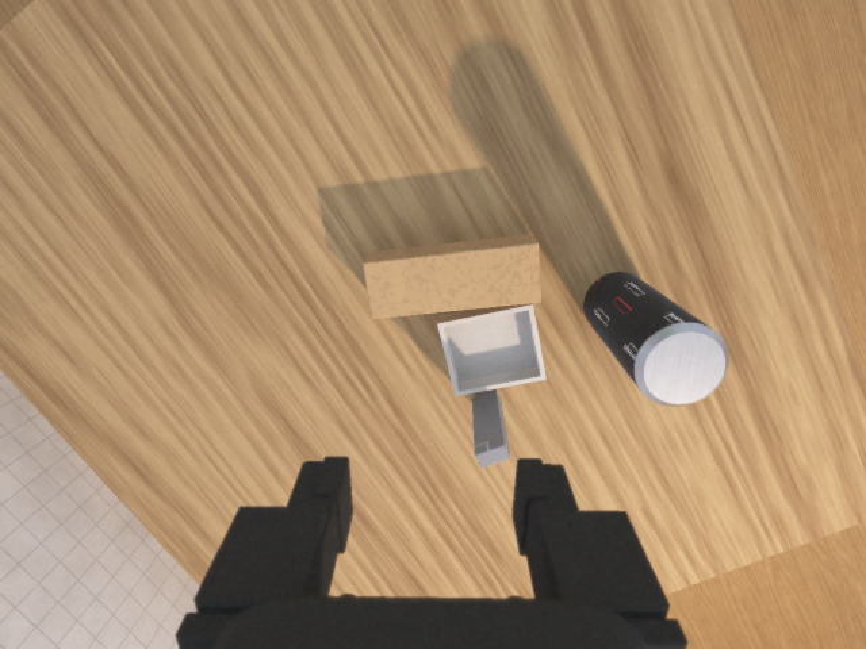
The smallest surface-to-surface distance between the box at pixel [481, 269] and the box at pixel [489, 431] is 0.089 meters.
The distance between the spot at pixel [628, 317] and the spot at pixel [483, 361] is 0.143 meters.
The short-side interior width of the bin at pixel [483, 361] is 0.059 meters.
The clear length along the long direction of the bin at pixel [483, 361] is 0.069 meters.
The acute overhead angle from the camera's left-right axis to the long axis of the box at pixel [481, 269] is 7 deg.
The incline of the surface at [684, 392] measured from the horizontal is 0 deg.
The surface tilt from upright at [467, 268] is 90 deg.
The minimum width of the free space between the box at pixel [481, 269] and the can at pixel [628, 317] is 0.042 meters.
